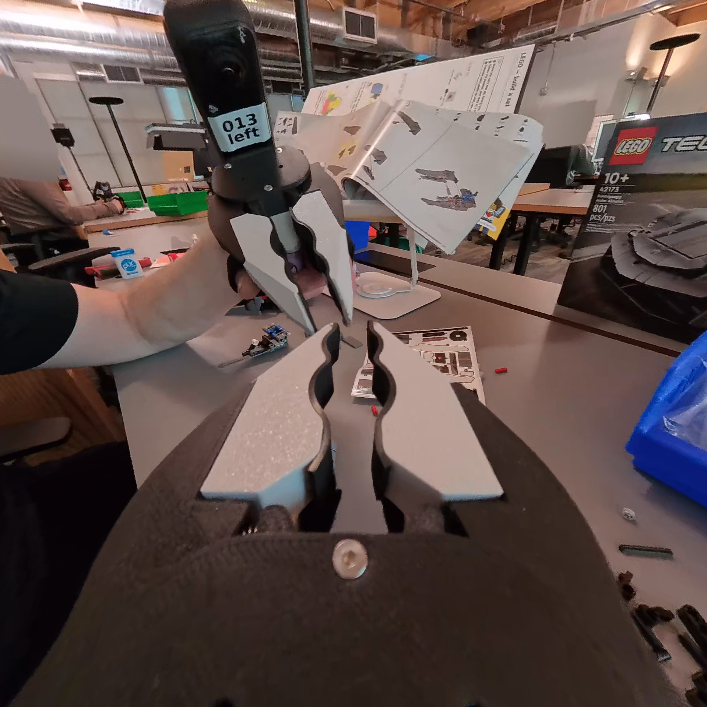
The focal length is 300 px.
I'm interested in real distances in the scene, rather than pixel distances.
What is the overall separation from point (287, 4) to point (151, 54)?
8.292ft

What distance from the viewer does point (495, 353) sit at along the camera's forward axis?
0.42m

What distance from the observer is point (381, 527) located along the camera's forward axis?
0.753 ft

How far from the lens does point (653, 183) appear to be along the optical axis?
385 millimetres

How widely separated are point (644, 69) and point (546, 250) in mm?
3979

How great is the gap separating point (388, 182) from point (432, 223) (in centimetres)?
9.3

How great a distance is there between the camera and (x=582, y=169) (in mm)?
2976

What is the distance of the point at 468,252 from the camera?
3.44 meters

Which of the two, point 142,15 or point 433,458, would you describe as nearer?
point 433,458

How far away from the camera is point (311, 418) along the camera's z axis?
0.08m

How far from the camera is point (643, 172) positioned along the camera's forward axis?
38.9cm

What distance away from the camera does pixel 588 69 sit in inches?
191.96

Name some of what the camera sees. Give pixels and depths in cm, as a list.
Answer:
- small partly built assembly (267, 342): 44.5 cm
- open instruction booklet (440, 168): 45.4 cm
- sticker sheet (440, 355): 40.5 cm
- lego box (642, 229): 40.7 cm
- stand (394, 294): 60.6 cm

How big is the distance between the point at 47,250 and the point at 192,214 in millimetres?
805

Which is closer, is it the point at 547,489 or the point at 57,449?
the point at 547,489

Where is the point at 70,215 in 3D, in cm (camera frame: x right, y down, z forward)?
(-156.3, -76.3, 163.6)

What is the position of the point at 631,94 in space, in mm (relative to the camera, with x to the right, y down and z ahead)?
(4340, -4041, 4627)

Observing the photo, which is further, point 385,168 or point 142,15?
point 142,15
